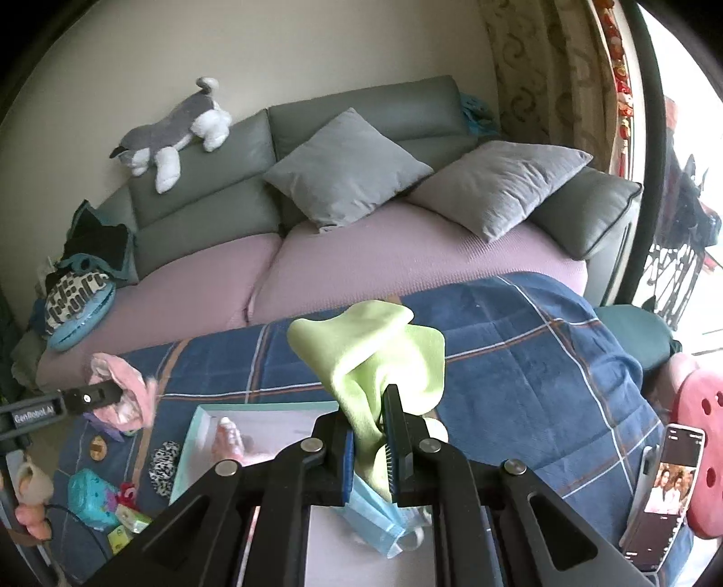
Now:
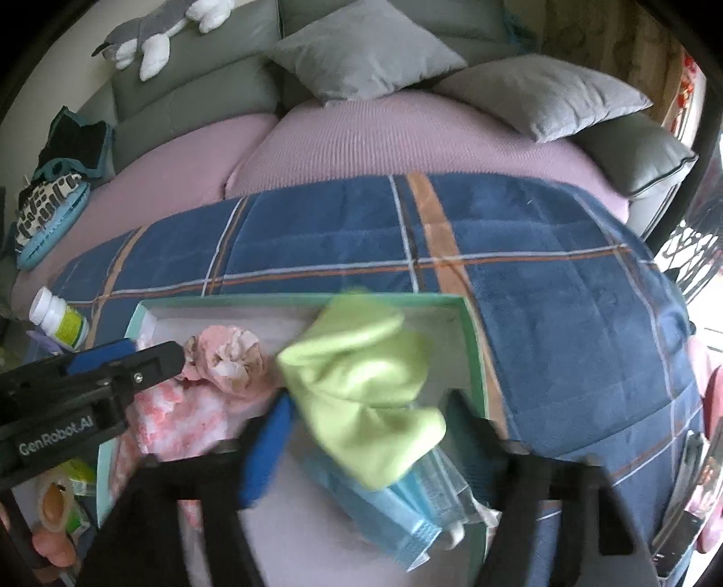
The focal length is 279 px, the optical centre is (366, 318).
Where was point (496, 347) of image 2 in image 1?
[444, 422]
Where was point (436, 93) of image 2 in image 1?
[409, 203]
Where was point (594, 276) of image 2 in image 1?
[527, 353]
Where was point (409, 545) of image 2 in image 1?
[385, 539]
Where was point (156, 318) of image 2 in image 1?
[210, 416]
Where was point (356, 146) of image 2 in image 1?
[346, 276]
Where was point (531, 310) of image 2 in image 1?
[471, 393]
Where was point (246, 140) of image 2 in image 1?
[257, 263]
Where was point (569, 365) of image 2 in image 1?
[501, 425]
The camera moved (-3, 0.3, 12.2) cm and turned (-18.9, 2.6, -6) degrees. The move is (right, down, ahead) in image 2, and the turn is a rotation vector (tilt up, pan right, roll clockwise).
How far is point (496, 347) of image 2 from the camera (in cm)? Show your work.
In image 1: (444, 422)
Lens distortion: too large to triangulate
Depth ~ 18.6 cm
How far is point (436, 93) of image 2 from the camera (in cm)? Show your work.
In image 1: (409, 203)
Lens distortion: too large to triangulate
Depth ~ 51.1 cm
